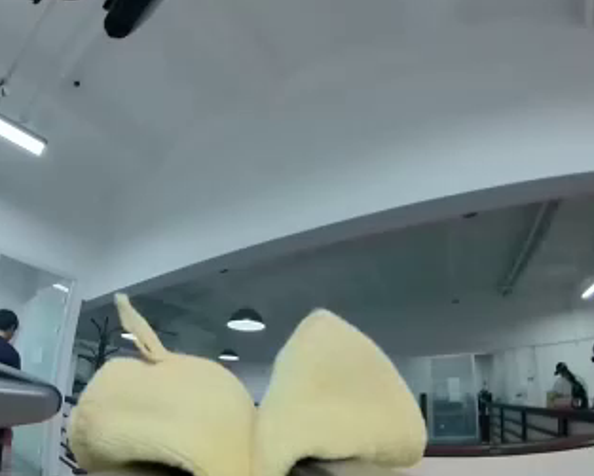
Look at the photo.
Query: I want to know how far pixel (230, 73) is from the camera. Reply in plain English.
Result: The camera's distance to pixel (230, 73) comes out to 240 cm.
Query: depth from camera for pixel (317, 50)
Reply in plain English.
Result: Relative to the camera, pixel (317, 50) sits at a depth of 231 cm.
Query: Depth estimate for pixel (105, 143), please. Reply in plain English.
Result: Pixel (105, 143) is at a depth of 268 cm.
Query: So is pixel (65, 277) further from the camera than 400 cm, would you say?
Result: no
Query: Can you tell how far pixel (116, 281) is from the camera? Reply in plain English.
Result: The camera's distance to pixel (116, 281) comes out to 245 cm.
Query: Estimate the distance between the camera and pixel (177, 84). Reply in plain English.
Result: Pixel (177, 84) has a depth from the camera of 241 cm.
